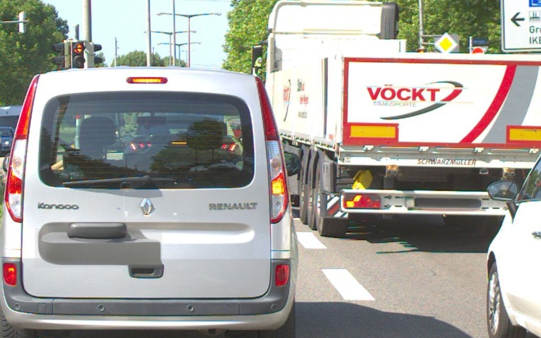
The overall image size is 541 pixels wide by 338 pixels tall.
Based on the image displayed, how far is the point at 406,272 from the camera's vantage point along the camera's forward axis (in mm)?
17653

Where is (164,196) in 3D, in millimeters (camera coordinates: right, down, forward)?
(-581, 152, 9894)

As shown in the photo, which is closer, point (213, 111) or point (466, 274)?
point (213, 111)

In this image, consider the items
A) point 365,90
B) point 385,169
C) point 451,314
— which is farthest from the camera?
point 385,169

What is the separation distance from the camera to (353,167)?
2153 centimetres

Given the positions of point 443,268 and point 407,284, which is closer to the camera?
point 407,284

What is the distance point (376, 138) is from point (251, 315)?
32.9 ft

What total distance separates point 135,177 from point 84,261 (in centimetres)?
63

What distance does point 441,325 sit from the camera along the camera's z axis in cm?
1319

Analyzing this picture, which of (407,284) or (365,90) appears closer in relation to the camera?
(407,284)

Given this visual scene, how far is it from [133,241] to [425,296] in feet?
19.0

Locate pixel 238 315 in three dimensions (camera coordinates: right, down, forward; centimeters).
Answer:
(-18, 80, 993)

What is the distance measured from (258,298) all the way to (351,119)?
392 inches

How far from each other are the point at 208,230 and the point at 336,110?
12549mm

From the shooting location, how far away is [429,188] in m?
24.4

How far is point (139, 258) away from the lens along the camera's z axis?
397 inches

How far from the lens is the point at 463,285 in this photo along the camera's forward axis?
16419mm

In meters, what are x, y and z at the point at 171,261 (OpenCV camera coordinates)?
(-0.54, 0.51, 9.93)

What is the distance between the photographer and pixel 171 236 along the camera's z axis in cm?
997

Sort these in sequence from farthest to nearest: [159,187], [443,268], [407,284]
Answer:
1. [443,268]
2. [407,284]
3. [159,187]

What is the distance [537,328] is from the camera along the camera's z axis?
11.4 m

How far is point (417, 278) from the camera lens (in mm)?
17010

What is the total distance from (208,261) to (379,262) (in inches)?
357
